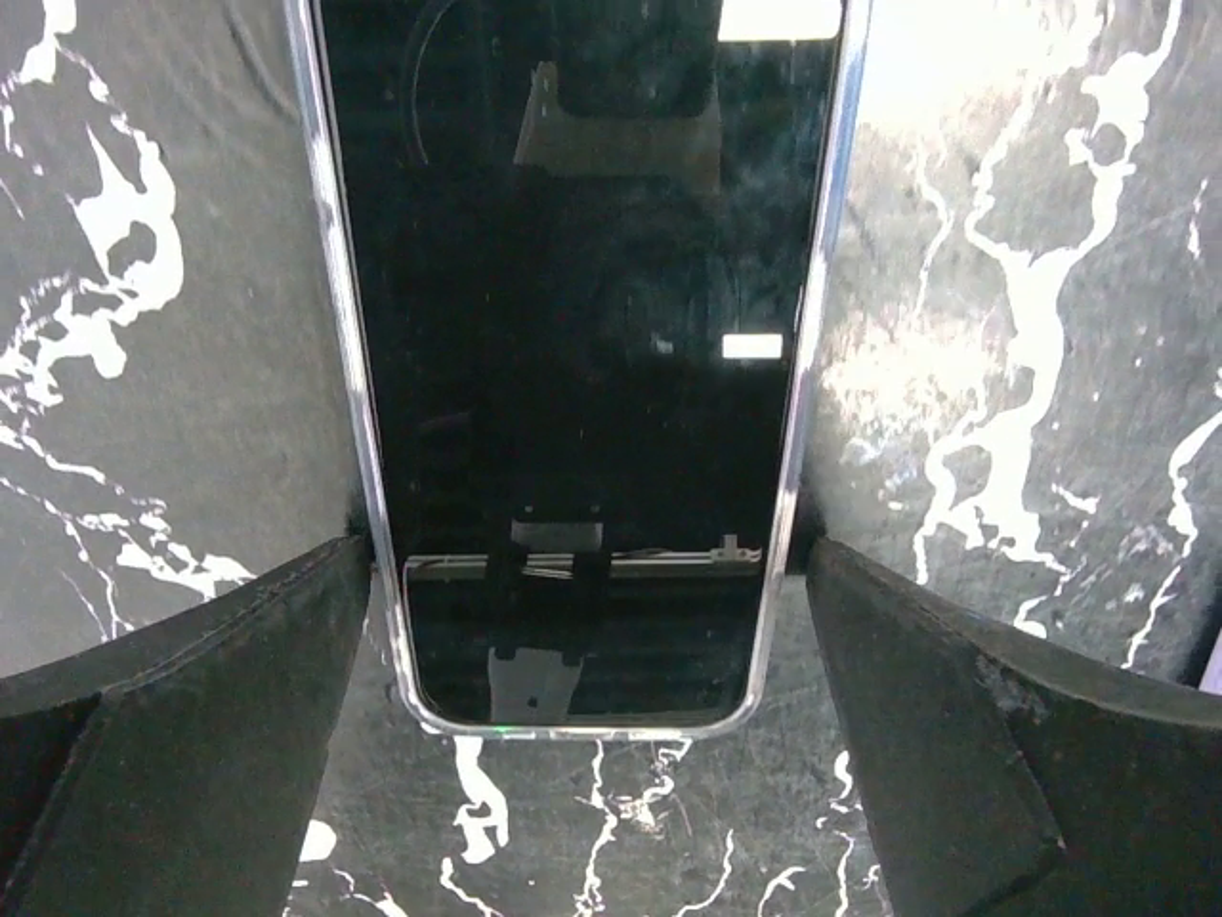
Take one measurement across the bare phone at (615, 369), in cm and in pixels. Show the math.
True size ≈ 7.3 cm
Edges: (363, 369), (797, 369)
Apparent size = 797 − 363 = 434 px
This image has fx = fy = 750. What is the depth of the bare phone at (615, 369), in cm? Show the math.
Distance from the camera = focal length × true size / apparent size = 750 × 7.3 / 434 = 12.6 cm
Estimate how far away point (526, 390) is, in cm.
12.8
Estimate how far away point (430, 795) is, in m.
0.187
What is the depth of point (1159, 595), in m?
0.155
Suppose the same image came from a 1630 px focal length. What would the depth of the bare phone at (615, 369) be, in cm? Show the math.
Distance from the camera = focal length × true size / apparent size = 1630 × 7.3 / 434 = 27.4 cm
